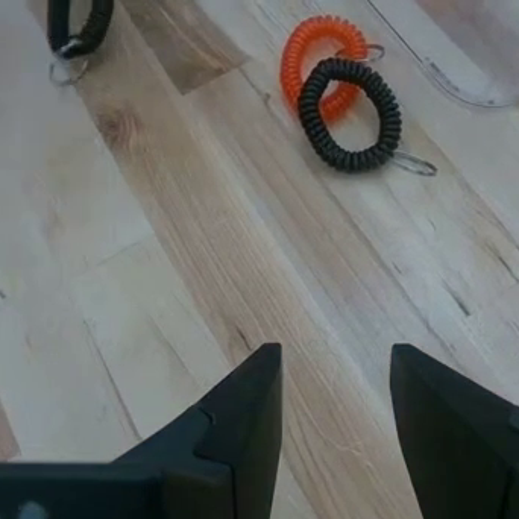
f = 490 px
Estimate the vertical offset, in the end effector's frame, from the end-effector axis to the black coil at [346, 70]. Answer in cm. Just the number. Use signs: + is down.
-6.5
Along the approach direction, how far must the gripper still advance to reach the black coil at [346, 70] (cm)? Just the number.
14.6
